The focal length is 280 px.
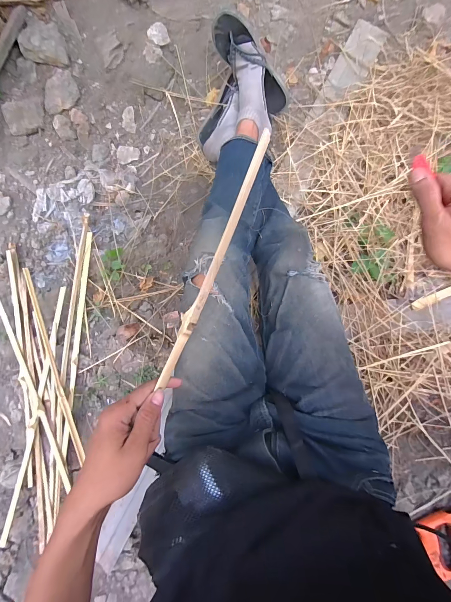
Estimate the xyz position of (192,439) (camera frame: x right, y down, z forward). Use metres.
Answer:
(-0.051, 0.211, 0.427)

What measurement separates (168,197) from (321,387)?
680 mm

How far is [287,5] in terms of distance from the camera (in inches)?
34.68

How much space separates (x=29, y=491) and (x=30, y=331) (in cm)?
39.0

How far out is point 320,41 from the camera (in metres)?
0.887

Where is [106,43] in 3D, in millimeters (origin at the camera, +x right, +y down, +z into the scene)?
(-354, -763, 831)

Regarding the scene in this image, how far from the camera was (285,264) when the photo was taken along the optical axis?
54.6 cm

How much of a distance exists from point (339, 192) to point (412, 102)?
1.118 feet

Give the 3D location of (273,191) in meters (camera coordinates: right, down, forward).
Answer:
(0.121, -0.273, 0.700)

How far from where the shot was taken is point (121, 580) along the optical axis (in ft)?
2.116

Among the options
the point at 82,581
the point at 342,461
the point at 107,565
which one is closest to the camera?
the point at 82,581

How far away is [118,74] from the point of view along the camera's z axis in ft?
2.773

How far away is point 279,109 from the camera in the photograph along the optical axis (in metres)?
0.787

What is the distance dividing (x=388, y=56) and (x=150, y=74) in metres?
0.733

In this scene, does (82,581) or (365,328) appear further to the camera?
(365,328)

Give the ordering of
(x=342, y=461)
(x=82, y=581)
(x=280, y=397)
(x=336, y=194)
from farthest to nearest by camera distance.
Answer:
(x=336, y=194)
(x=280, y=397)
(x=342, y=461)
(x=82, y=581)

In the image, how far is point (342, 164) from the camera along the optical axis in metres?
0.803

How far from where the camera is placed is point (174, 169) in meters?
0.847

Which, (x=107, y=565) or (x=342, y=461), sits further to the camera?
(x=107, y=565)

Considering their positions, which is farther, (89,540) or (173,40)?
(173,40)

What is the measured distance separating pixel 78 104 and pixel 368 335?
106.0 cm

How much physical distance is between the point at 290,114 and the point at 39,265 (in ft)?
2.868

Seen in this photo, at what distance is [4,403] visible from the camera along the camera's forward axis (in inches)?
28.72
